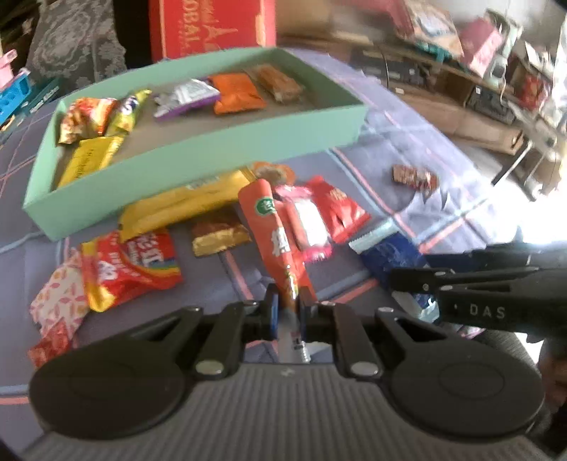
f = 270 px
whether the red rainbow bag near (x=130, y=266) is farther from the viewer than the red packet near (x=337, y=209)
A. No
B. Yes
A
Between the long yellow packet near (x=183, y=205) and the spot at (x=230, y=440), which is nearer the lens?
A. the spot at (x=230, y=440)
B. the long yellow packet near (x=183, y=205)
A
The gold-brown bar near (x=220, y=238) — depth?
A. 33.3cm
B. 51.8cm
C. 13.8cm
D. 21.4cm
D
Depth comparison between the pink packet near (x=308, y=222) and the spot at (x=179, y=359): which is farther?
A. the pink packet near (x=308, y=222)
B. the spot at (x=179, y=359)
A
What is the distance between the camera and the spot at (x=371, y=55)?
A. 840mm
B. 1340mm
A
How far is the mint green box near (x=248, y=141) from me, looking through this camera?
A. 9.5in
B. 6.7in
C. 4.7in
A
